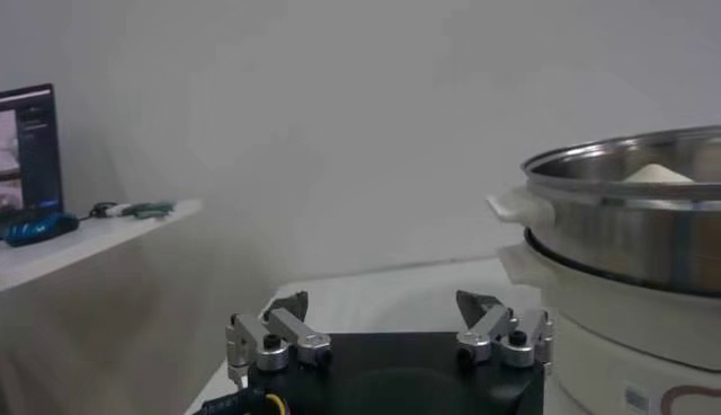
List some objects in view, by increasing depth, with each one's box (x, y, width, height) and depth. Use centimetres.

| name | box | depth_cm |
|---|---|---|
| white electric steamer pot | [488, 126, 233, 289] | 25.3 |
| blue computer mouse | [3, 213, 76, 34] | 48.4 |
| laptop | [0, 85, 63, 151] | 65.4 |

